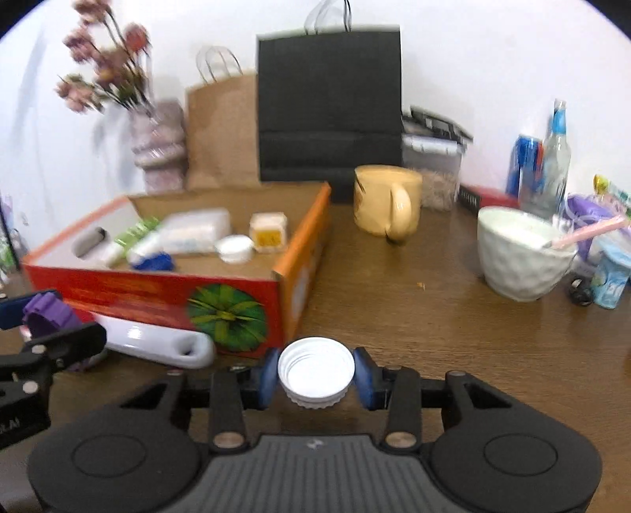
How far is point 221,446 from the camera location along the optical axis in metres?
0.05

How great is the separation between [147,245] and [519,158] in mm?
655

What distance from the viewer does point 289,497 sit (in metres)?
0.04

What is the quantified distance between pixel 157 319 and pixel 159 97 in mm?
683

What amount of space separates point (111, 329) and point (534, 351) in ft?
1.16

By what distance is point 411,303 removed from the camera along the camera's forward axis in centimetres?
26.0

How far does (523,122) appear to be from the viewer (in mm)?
425

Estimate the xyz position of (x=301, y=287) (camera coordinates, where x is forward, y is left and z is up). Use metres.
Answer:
(0.226, 0.012, -0.002)

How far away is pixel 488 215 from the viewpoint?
0.28 metres

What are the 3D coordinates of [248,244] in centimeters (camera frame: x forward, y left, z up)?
(33.3, 8.0, 4.7)

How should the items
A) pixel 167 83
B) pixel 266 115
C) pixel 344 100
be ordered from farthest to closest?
1. pixel 167 83
2. pixel 266 115
3. pixel 344 100

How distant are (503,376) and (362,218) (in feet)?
0.91

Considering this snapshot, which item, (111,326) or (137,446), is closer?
(137,446)

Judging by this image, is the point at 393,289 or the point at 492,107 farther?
the point at 492,107

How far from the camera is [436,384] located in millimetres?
90

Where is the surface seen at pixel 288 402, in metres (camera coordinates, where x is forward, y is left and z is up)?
(0.176, 0.018, -0.075)

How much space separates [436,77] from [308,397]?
1.970 feet

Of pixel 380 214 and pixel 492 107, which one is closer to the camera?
pixel 380 214

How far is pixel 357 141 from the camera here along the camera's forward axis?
44.2 cm

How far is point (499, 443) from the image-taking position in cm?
4.8

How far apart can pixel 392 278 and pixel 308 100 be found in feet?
1.13

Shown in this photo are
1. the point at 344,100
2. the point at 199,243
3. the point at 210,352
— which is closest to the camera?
the point at 210,352

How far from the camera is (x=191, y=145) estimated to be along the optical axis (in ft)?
1.89
